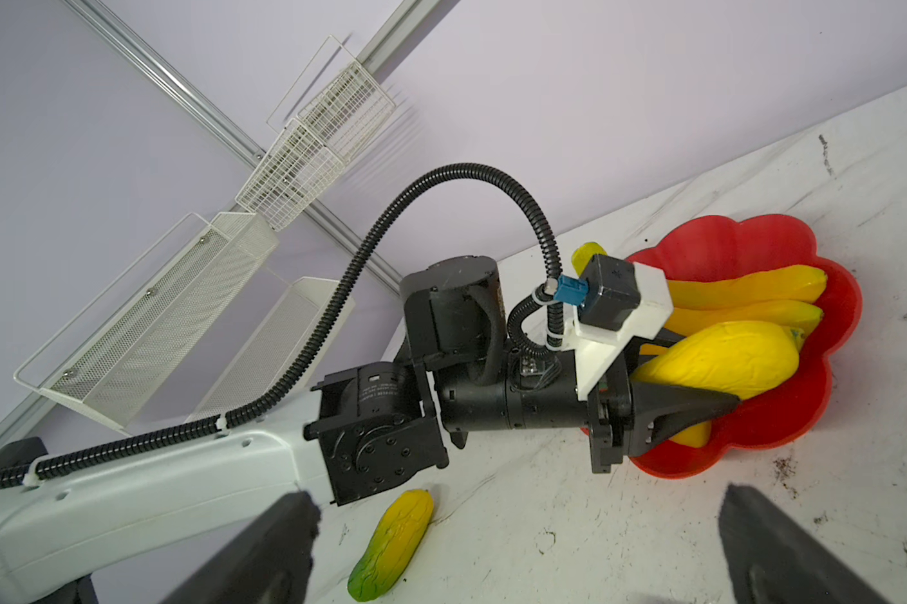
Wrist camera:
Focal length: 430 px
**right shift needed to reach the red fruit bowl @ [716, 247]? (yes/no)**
Yes.

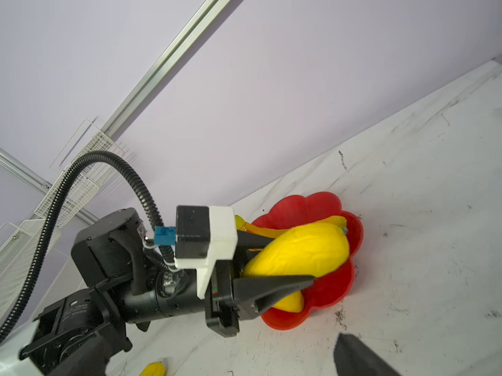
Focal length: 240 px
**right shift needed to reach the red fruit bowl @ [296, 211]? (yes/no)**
Yes.

